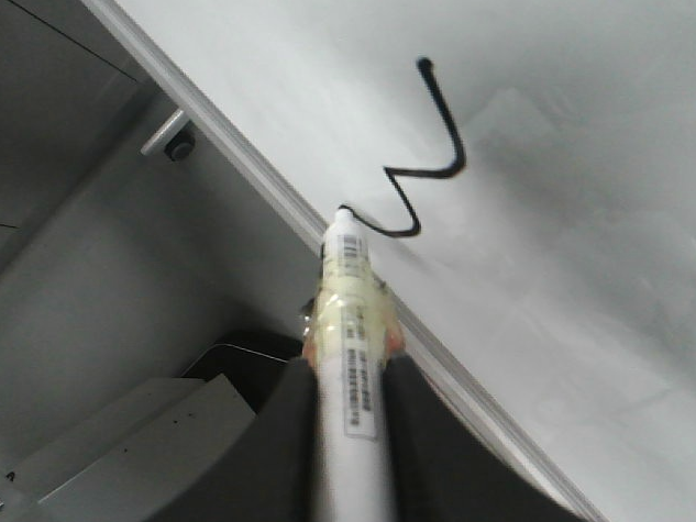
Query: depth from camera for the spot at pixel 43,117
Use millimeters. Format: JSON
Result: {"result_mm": 979}
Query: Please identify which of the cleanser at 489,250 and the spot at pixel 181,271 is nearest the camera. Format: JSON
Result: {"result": null}
